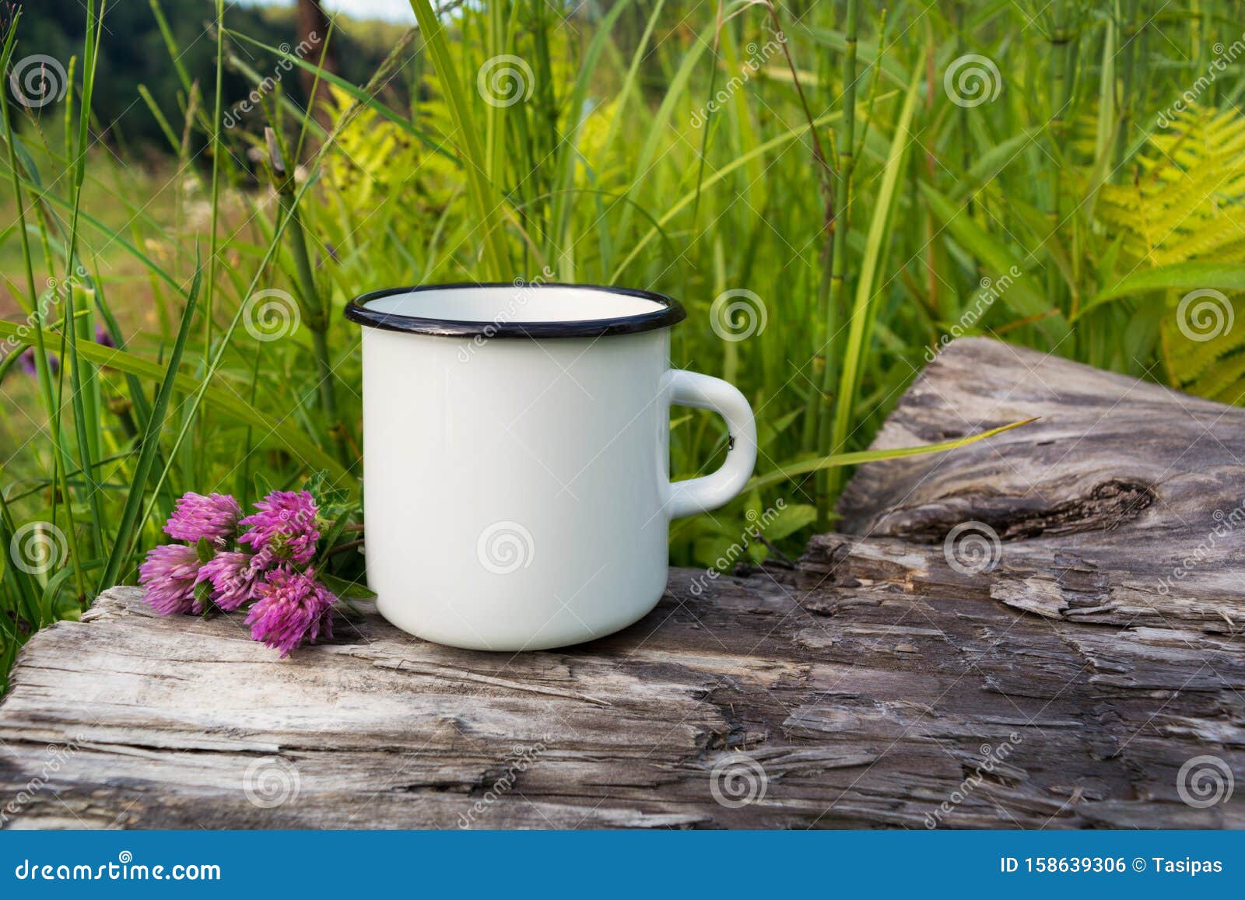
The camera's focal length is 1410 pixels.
Can you tell how far the white enamel mug at pixel (526, 458) is from the camera? Use a full sentence.
Answer: The distance from the camera to the white enamel mug at pixel (526, 458) is 354 mm.
Is the purple wildflower at pixel (290, 610) more distant from the camera than 600 mm? (Y/N)
Answer: N.
Depth to the mug handle at pixel (734, 454), please. Use a full sentence.
Answer: Measured from the camera, the mug handle at pixel (734, 454) is 398 mm away.
